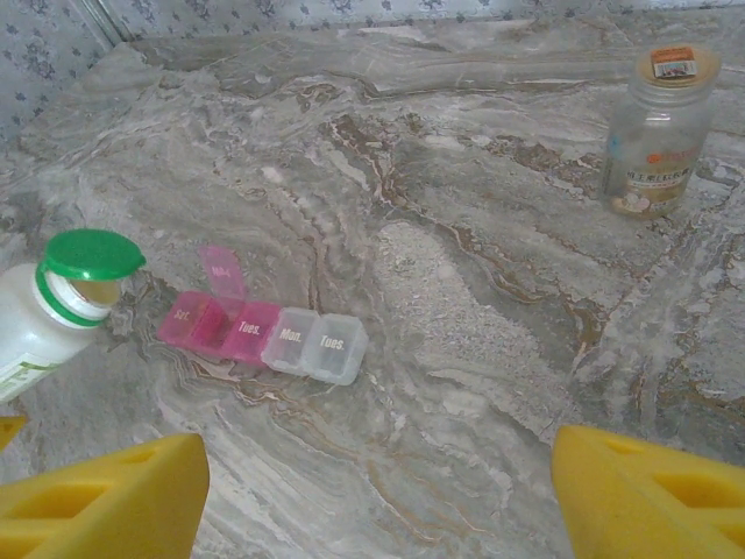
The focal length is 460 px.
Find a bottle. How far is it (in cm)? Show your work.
Location: (55, 302)
Edge pixels: (25, 264), (84, 346)
Span in pixels = √((84 − 25)² + (346 − 264)²) = 101 px
Actual span ≈ 4.5 cm
Depth = focal length × actual span / span in pixels = 460 × 4.5 / 101 = 20.5 cm
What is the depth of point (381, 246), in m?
0.335
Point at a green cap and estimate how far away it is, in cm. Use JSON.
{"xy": [86, 255], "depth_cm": 20.4}
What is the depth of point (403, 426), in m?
0.255
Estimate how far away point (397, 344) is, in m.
0.286
